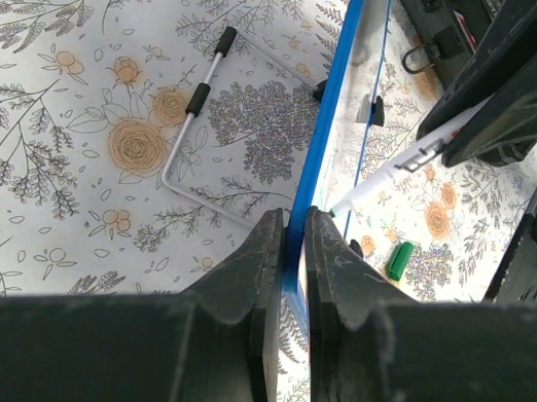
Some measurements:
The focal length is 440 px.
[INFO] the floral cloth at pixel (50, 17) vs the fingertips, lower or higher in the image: higher
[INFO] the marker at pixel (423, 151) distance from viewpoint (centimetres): 19.1
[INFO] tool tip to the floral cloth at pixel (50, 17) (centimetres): 24.3
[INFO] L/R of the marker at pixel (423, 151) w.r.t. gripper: right
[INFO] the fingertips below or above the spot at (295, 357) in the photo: above
